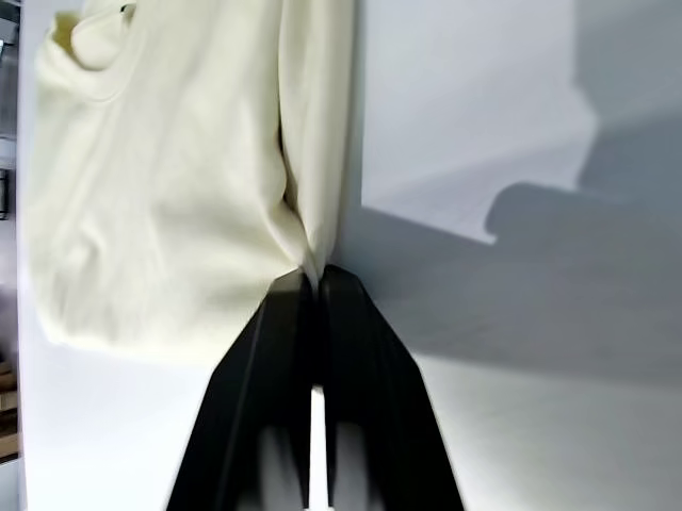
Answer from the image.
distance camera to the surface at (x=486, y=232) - 7.3 cm
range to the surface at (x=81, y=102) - 21.4 cm
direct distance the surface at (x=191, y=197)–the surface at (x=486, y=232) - 10.4 cm
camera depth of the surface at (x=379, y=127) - 8.8 cm
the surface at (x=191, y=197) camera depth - 12.2 cm
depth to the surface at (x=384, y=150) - 8.7 cm
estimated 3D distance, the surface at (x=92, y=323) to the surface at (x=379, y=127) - 19.6 cm
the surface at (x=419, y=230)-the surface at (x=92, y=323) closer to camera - the surface at (x=419, y=230)
